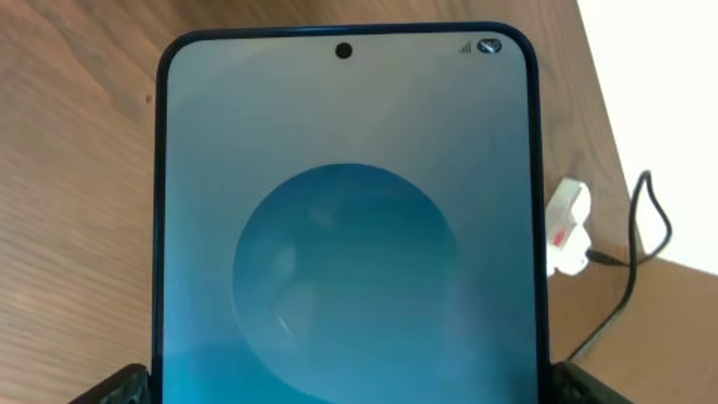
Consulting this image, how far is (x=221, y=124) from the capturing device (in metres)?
0.095

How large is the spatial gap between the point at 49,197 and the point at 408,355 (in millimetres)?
209

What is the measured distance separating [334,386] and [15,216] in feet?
0.665

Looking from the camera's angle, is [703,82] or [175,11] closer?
[175,11]

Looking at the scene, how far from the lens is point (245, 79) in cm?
9.6

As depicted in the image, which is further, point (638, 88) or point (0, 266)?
point (638, 88)

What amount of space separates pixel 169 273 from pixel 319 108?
43 mm

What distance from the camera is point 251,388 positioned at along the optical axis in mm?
88

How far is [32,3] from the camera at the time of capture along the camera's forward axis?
20.0 centimetres

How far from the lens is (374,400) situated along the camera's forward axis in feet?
0.294

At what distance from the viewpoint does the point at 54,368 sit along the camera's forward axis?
0.248 metres

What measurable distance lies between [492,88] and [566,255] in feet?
1.680

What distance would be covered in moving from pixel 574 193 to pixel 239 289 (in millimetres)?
572

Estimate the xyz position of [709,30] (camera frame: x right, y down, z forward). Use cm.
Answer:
(31.6, -15.4, 45.1)

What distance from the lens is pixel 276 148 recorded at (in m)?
0.095

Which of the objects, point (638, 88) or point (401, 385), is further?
point (638, 88)

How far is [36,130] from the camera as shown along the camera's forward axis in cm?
21.3

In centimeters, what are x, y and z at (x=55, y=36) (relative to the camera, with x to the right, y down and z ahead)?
(-13.3, -7.3, 20.9)

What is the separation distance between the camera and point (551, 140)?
552mm

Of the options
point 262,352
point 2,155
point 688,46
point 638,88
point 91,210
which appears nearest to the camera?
point 262,352

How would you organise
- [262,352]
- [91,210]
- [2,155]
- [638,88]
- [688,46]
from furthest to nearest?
[638,88]
[688,46]
[91,210]
[2,155]
[262,352]

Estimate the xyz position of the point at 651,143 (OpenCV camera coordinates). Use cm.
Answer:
(38.3, -7.6, 64.9)

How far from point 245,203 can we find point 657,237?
0.951 meters
